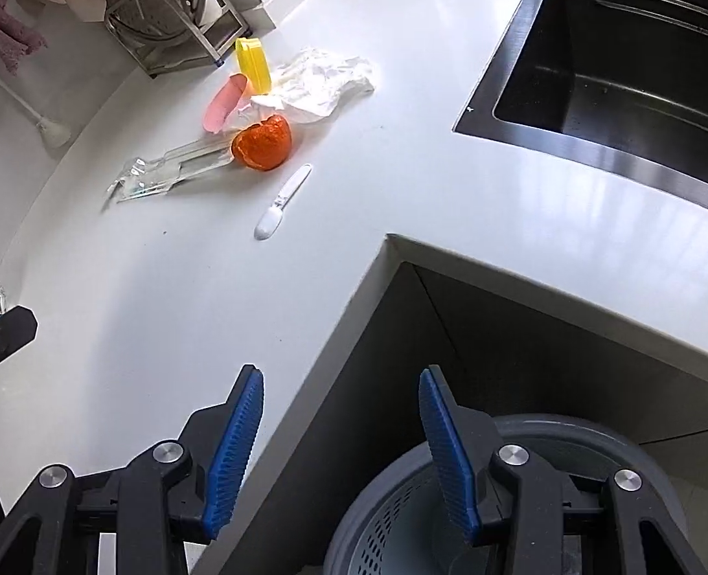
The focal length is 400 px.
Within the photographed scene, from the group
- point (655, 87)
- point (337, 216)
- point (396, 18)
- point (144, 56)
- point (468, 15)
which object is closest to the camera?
point (337, 216)

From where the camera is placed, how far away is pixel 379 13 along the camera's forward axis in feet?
1.29

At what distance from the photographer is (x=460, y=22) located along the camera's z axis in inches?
13.14

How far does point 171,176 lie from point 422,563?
0.52 metres

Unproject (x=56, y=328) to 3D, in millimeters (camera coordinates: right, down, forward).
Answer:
(-348, 49, 370)

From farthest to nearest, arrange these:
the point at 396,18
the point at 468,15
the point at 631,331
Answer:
the point at 396,18 → the point at 468,15 → the point at 631,331

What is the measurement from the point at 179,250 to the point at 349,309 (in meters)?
0.18

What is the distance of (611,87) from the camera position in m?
0.46

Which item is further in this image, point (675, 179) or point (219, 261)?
point (219, 261)

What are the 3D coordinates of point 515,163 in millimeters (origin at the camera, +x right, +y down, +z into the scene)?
(108, -83, 243)

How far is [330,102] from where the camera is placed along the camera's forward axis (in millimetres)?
325

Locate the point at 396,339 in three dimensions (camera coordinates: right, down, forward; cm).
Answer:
(3.5, 4.4, 33.2)

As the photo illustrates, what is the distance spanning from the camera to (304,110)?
1.001 feet

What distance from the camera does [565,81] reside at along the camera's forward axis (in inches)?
17.48

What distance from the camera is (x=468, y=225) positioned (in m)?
0.24

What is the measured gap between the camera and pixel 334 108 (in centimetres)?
33.3

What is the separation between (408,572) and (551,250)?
34.5 centimetres

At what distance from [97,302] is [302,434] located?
0.870ft

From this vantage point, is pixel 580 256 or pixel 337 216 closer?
pixel 580 256

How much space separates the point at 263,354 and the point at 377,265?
0.308ft

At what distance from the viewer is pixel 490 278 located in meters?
0.23
